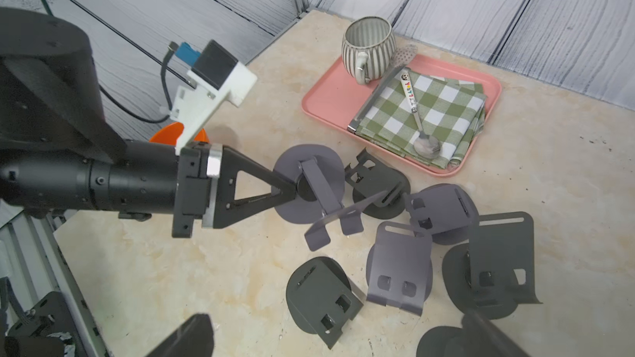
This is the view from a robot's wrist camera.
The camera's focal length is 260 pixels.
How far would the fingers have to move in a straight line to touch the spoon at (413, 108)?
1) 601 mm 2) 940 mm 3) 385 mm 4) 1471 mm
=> 3
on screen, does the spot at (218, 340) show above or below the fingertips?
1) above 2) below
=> 2
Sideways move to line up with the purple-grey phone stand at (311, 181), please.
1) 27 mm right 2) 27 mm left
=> 2
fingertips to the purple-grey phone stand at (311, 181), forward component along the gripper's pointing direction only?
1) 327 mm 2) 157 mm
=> 2
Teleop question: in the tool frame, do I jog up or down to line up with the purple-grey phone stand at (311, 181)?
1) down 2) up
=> 1
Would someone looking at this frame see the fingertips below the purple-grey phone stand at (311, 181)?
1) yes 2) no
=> 1
